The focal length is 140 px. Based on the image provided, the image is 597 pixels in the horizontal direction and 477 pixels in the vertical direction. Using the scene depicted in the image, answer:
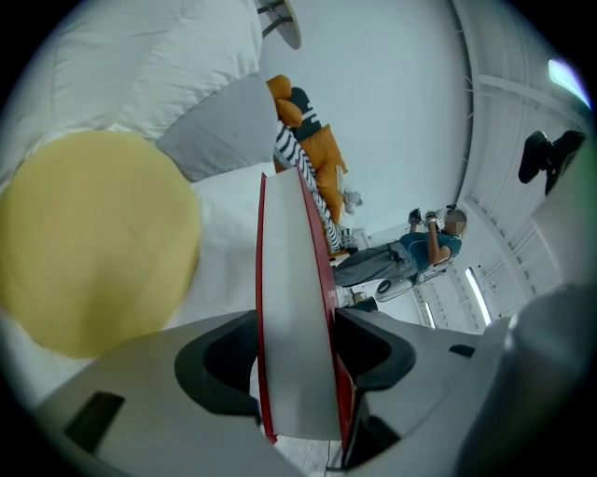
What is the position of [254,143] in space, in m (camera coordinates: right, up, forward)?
(-0.121, 0.265, 0.327)

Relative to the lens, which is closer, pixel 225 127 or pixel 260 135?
pixel 225 127

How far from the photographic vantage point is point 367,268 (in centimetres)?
114.8

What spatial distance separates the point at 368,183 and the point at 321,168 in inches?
33.85

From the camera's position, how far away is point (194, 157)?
0.250 meters

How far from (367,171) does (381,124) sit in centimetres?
57.7

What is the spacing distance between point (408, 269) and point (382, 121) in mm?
1500

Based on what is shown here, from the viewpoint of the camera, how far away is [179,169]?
24.4 centimetres

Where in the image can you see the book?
[291,243]

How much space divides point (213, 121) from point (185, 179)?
14.7 cm

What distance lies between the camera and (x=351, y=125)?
1139 mm

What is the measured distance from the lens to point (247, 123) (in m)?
0.284

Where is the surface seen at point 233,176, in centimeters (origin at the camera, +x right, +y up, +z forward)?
(-17.4, 17.4, 33.7)

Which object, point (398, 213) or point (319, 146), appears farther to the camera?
point (398, 213)

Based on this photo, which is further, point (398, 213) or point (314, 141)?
point (398, 213)

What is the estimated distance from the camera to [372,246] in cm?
216.8

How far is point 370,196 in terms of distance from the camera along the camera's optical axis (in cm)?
181.3

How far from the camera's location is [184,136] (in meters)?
0.212
